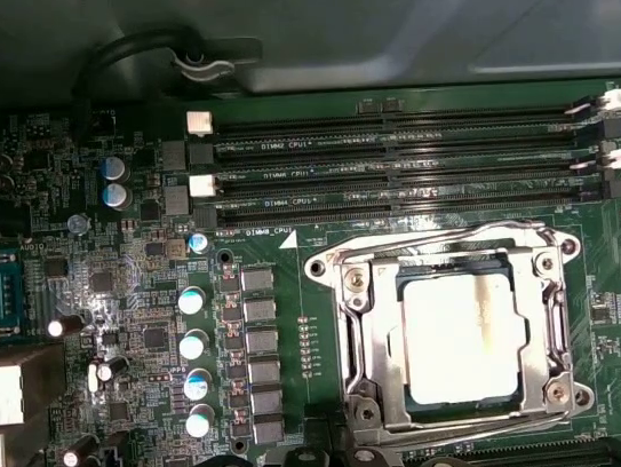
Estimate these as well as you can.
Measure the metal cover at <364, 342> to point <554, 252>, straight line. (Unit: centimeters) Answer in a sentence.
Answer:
In the real scene, the metal cover at <364, 342> and point <554, 252> are separated by 7.7 cm, point to point.
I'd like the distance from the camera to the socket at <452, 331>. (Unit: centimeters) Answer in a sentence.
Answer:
The socket at <452, 331> has a depth from the camera of 15.8 cm.
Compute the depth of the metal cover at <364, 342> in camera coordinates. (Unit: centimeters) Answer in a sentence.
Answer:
Along the camera's viewing axis, the metal cover at <364, 342> is 15.7 cm out.
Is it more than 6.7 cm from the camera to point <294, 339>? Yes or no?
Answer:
Yes.
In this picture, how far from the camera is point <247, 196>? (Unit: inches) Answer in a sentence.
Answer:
Point <247, 196> lies at roughly 6.2 in from the camera.
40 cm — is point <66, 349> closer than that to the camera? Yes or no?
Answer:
Yes.
